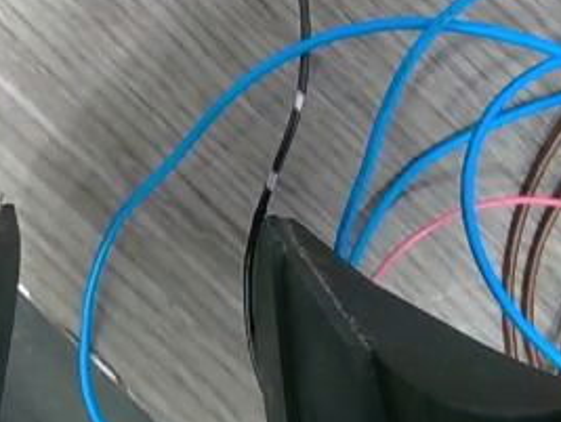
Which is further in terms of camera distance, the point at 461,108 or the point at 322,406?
the point at 461,108

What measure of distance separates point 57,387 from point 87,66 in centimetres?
7.4

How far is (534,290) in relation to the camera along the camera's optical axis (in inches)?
6.45

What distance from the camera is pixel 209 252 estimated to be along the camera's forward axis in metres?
0.16

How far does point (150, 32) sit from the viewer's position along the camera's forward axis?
0.501 ft

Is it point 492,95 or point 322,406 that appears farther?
point 492,95

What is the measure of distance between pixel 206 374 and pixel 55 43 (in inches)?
2.84

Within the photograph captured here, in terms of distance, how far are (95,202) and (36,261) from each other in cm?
1.7

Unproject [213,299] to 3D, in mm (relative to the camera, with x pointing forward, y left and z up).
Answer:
(164, 14, -17)

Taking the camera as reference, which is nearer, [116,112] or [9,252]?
[9,252]

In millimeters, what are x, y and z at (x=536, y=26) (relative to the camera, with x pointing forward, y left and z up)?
(155, -46, 34)

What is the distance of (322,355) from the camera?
0.10m

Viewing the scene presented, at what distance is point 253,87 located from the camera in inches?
6.12

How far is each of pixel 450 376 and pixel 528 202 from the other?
8.4 centimetres

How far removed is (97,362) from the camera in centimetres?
16.6

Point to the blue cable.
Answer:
(91,309)

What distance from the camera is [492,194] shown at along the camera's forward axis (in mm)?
160

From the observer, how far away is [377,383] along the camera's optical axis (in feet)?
0.27
